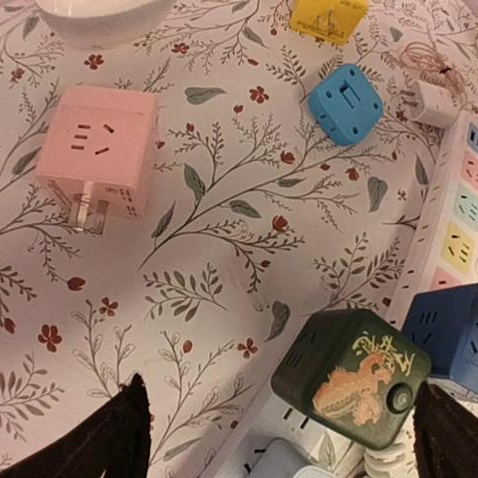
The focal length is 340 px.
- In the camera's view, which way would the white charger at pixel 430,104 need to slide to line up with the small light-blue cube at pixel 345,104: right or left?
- left
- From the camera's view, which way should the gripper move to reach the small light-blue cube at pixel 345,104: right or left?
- right
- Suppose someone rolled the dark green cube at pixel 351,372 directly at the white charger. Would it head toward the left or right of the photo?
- right
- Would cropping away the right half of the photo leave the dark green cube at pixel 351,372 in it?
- no
